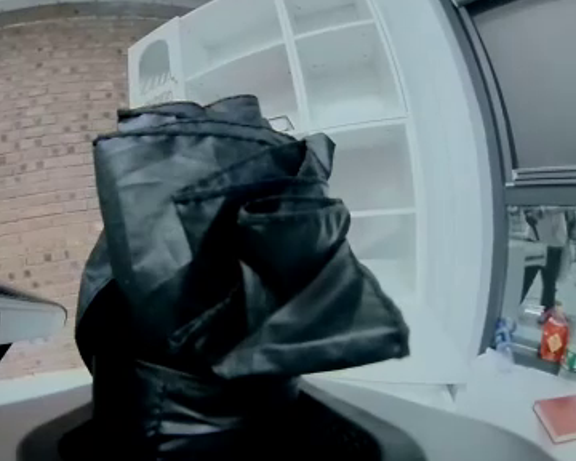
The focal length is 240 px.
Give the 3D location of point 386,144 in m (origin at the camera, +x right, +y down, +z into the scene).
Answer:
(0.349, -0.298, 0.851)

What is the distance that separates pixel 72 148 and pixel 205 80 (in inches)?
29.21

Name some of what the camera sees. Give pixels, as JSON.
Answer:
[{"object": "folded black umbrella", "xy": [221, 288]}]

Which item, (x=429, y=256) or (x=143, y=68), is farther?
(x=143, y=68)

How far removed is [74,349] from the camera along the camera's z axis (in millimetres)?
816

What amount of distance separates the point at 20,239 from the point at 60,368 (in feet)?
2.341

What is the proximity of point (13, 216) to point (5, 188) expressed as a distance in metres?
0.153

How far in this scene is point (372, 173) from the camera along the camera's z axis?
901mm

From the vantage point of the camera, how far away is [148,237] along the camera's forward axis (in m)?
0.061

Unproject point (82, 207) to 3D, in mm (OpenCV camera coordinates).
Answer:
(-967, -144, 897)

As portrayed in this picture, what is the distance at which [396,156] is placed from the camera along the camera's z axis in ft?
2.693

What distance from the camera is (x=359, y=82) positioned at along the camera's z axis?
0.872 m

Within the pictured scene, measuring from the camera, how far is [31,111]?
0.725 m

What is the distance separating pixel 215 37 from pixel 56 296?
144.0 cm

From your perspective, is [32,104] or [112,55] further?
[112,55]

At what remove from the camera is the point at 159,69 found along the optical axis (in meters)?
0.809

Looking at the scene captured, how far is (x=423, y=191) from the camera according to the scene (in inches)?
25.85

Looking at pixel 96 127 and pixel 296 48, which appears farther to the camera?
pixel 96 127
